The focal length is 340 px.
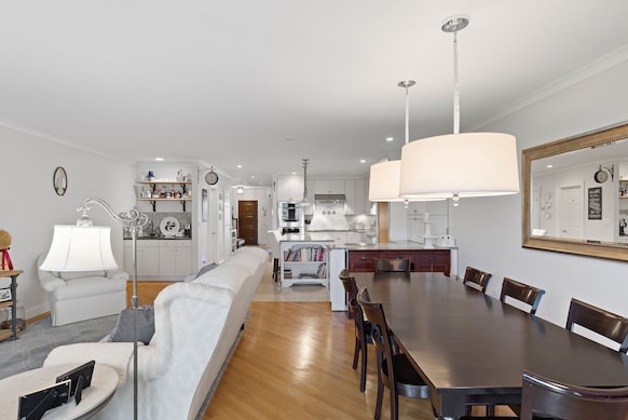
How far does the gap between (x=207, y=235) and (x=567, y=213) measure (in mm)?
6558

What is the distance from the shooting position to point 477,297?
2540 mm

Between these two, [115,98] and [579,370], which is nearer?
[579,370]

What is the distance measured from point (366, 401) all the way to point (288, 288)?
360 centimetres

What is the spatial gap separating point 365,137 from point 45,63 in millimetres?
3622

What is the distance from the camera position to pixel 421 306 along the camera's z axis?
2292 mm

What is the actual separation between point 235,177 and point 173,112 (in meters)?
6.39

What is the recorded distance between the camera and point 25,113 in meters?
3.64

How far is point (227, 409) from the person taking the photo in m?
2.36

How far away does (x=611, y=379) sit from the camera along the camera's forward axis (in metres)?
1.29

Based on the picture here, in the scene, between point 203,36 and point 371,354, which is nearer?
point 203,36

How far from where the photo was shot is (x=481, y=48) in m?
2.31

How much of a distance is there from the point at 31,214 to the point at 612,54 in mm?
6151

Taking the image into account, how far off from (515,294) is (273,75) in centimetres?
238

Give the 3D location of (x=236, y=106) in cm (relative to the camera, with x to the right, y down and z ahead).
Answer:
(-78, -104, 344)

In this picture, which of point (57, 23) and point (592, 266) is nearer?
point (57, 23)

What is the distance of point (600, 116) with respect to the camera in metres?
2.61

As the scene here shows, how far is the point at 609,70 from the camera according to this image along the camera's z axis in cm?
253

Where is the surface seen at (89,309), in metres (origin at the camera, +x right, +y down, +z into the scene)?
(-2.90, 1.28, 4.33)

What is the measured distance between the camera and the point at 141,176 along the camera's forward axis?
23.4 ft

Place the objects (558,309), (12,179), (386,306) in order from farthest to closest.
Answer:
(12,179) > (558,309) > (386,306)

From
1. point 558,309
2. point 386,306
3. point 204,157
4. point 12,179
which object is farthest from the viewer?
point 204,157

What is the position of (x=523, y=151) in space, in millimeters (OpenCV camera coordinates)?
(2070, -574, 3479)
